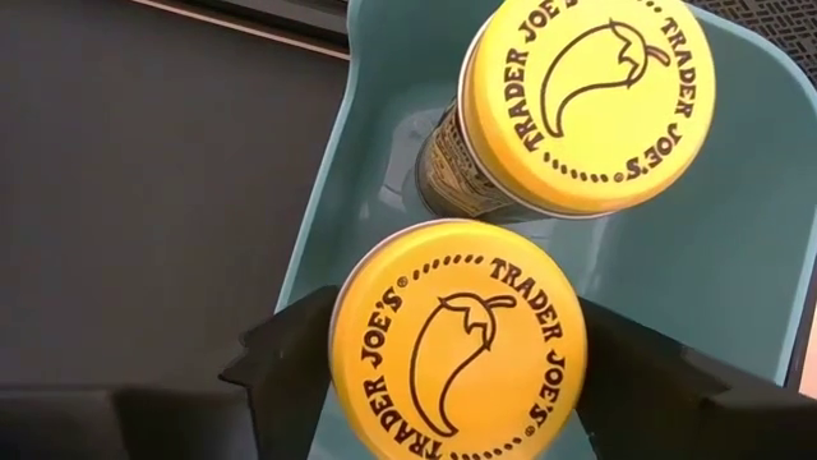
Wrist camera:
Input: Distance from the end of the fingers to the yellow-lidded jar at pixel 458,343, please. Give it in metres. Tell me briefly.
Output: It's 0.04 meters.
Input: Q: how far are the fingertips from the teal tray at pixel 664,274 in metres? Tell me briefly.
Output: Distance is 0.11 meters.
